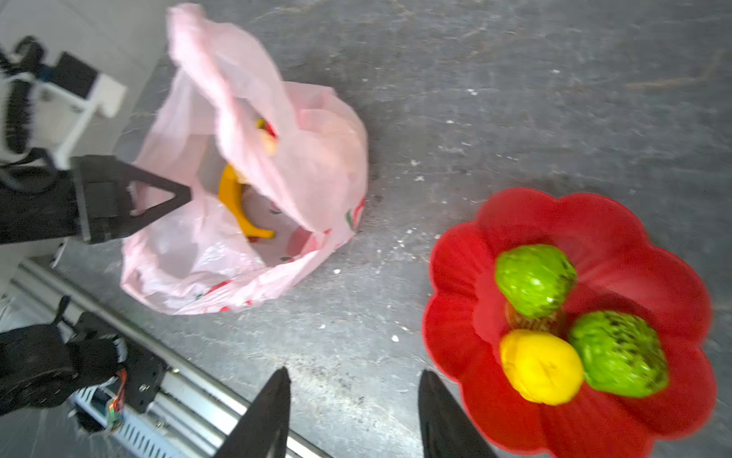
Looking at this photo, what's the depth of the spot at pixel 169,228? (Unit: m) About 0.328 m
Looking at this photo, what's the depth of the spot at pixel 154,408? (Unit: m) About 0.409 m
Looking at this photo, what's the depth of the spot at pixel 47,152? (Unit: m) About 0.219 m
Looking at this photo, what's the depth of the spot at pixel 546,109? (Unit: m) About 0.383 m
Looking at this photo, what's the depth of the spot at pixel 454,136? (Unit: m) About 0.401 m
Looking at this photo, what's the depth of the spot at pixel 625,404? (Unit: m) About 0.283 m
